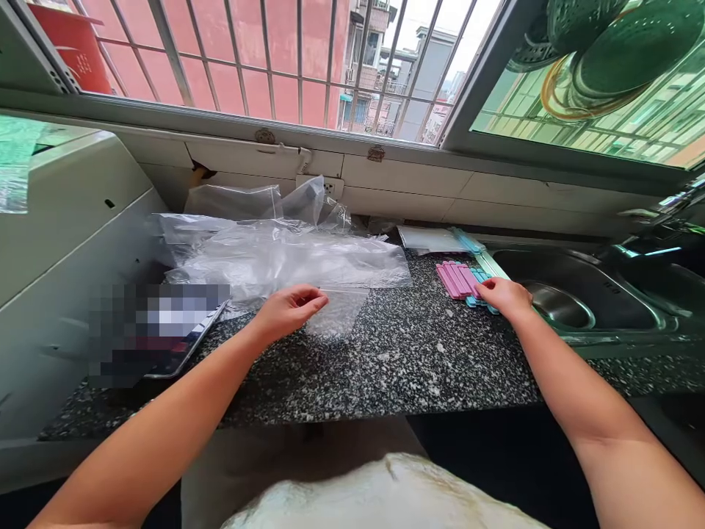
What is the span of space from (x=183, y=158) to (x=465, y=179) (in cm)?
69.2

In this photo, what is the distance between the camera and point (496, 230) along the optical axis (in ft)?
2.631

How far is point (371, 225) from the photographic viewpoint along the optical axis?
64.8cm

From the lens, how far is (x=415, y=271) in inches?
20.33

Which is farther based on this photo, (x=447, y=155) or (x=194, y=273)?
(x=447, y=155)

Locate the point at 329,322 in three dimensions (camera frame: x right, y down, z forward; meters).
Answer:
(-0.036, 0.127, 0.382)

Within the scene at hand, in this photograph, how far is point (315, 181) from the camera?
47.1cm

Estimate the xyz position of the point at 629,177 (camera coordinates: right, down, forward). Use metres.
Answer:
(0.801, -0.333, 0.639)

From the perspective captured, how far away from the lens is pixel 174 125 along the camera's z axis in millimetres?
473

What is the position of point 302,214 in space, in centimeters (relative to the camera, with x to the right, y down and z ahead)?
(-12.7, -17.0, 60.1)

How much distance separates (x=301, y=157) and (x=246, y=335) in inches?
19.79

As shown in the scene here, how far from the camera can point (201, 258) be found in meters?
0.438

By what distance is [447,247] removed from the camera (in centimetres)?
57.3

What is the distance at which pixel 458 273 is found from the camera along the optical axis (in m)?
0.505

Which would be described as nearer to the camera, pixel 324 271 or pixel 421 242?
pixel 324 271

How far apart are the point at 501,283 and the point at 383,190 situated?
0.436 meters

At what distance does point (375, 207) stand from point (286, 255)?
382 millimetres

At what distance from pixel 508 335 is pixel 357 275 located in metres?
0.314

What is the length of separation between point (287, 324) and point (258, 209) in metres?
0.410

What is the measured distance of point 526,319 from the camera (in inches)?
13.72

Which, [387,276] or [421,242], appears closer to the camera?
[387,276]
